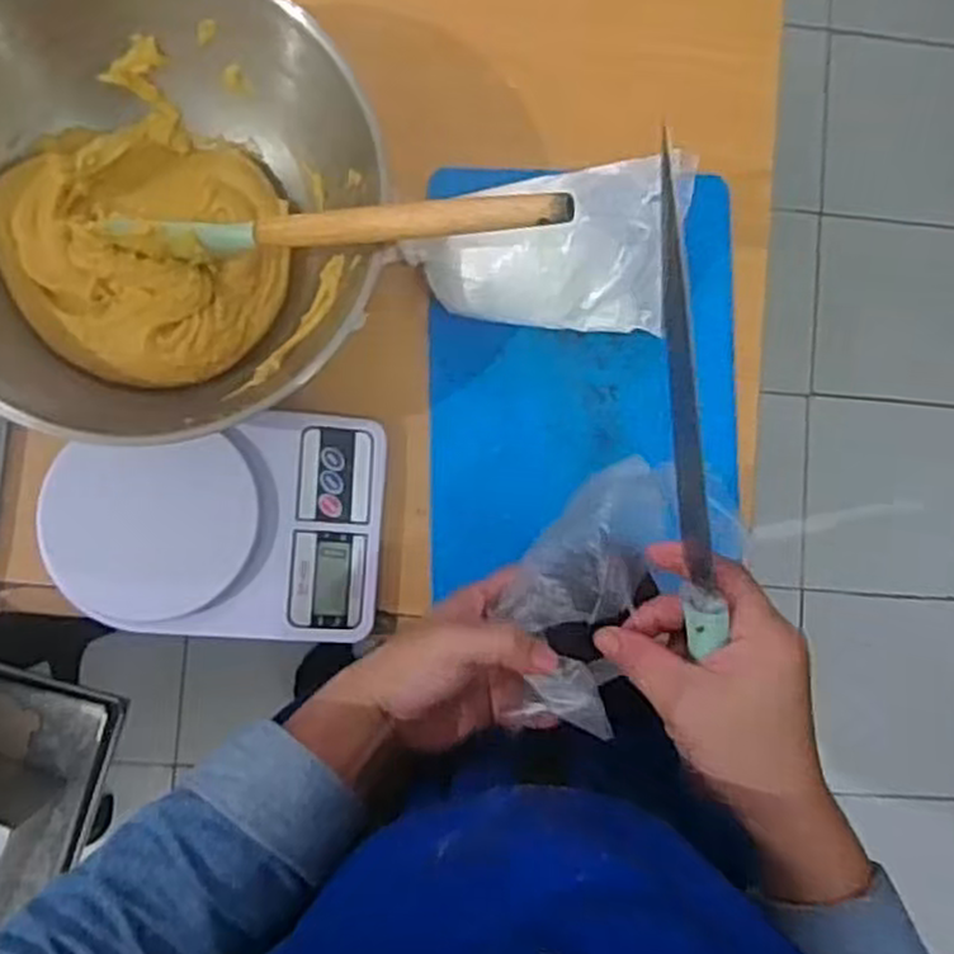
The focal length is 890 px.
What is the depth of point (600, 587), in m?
0.405
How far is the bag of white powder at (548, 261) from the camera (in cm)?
55.0
